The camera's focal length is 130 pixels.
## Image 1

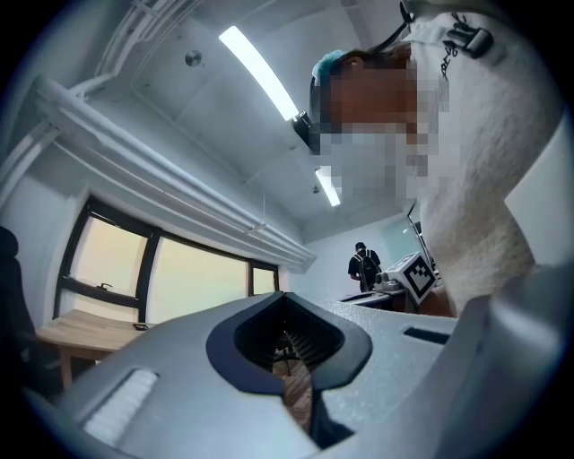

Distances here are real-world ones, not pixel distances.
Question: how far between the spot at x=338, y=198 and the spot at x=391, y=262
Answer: 1.89 meters.

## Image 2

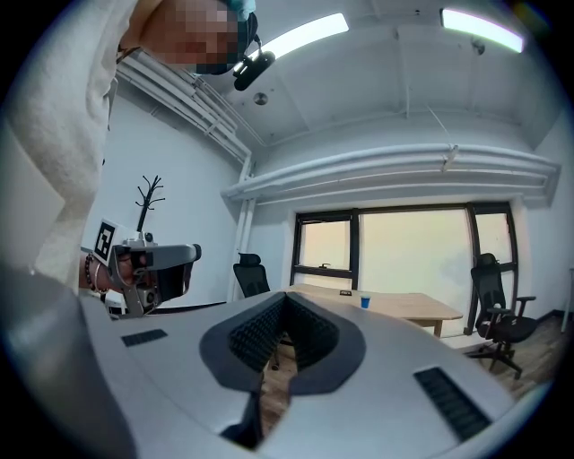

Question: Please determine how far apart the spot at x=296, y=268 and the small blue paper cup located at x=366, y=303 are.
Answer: 1.36 meters.

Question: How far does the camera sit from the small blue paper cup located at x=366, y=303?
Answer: 0.73 meters.

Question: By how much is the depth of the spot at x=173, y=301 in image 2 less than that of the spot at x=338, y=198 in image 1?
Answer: 1.30 meters.

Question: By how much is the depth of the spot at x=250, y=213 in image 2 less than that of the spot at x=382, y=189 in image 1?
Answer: 1.00 meters.

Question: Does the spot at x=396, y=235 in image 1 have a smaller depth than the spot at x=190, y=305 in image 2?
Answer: No.

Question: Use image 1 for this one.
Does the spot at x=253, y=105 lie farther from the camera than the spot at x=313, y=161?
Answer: No.

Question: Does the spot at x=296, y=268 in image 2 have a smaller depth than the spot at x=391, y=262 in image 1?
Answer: Yes.

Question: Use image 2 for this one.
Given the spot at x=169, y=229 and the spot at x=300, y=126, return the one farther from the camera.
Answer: The spot at x=300, y=126.

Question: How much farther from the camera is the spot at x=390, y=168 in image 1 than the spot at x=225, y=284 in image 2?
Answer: 0.40 meters.

